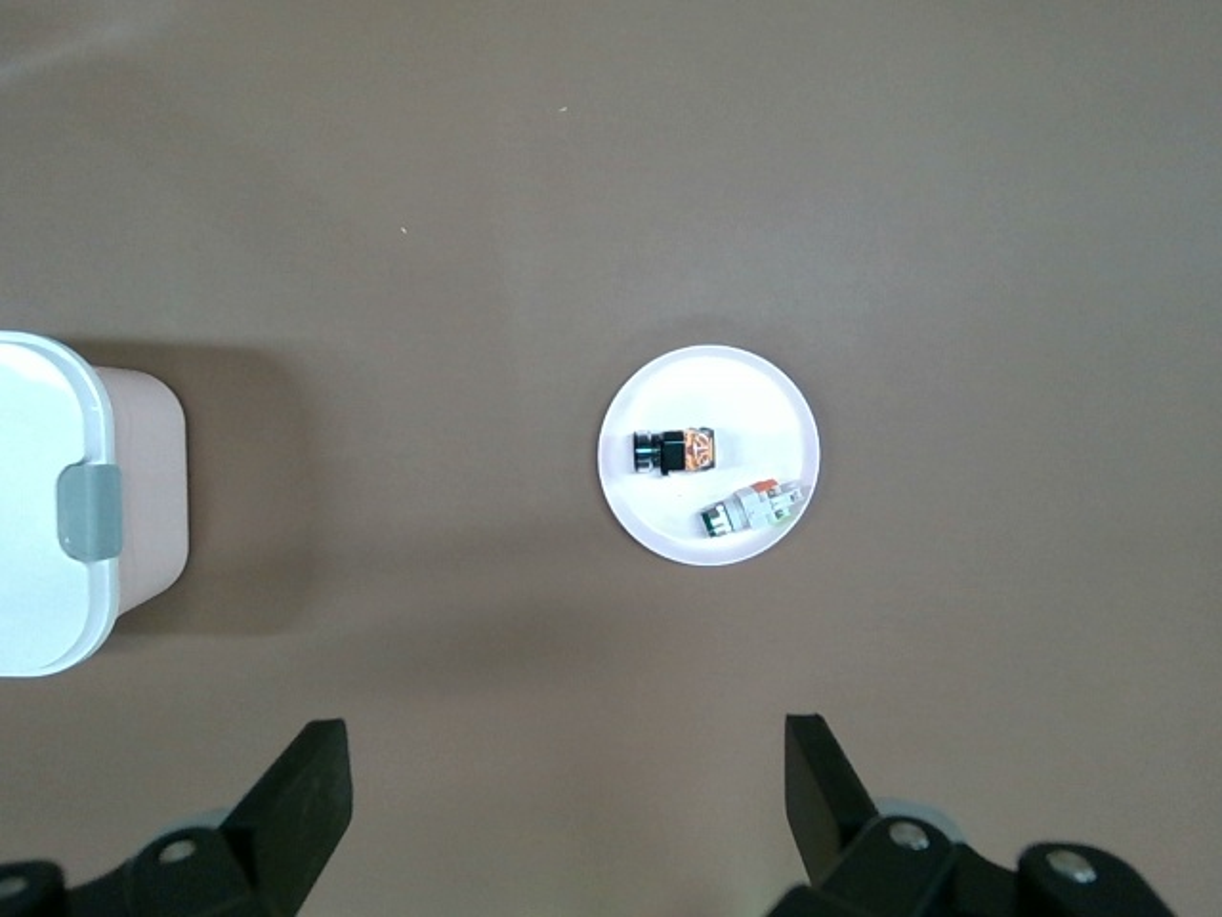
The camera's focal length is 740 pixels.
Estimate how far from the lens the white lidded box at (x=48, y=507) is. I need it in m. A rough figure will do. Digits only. 0.49
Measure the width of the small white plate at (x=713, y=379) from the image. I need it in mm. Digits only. 186
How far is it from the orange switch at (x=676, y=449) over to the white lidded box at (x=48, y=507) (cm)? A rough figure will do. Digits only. 45
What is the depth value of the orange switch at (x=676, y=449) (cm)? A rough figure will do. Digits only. 61
